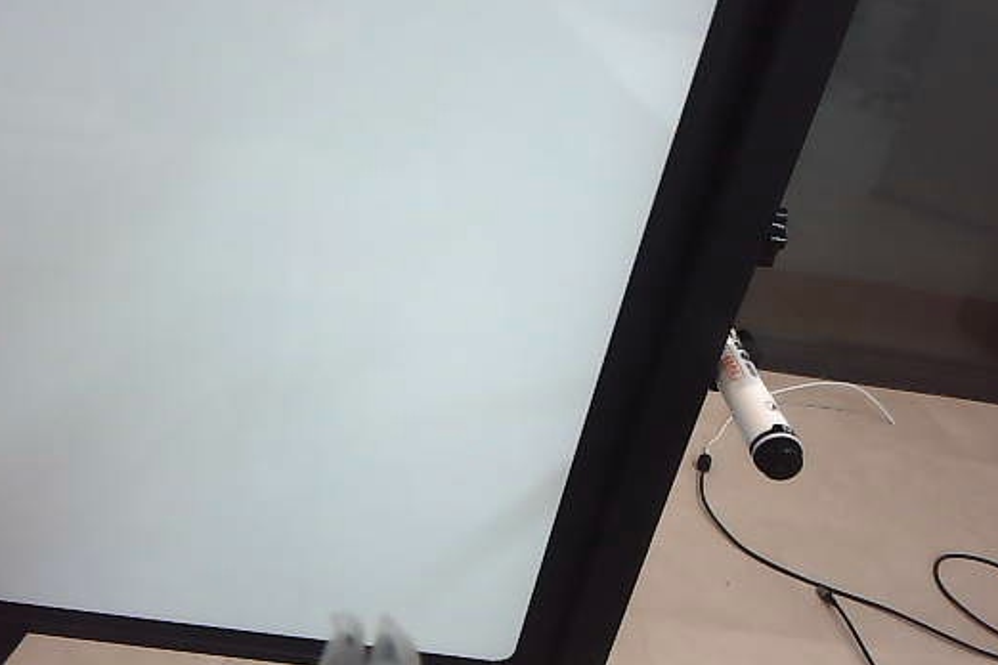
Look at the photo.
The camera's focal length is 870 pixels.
What's the approach-axis offset to the spot @ <759, 421> from the fingertips (centimetres)? Roughly is fine. Leave out the unit.
Answer:
17
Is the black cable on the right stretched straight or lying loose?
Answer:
Lying loose in curves
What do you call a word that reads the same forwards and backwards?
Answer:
A palindrome
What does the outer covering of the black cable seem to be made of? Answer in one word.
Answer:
Plastic
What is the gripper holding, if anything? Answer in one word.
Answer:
Nothing
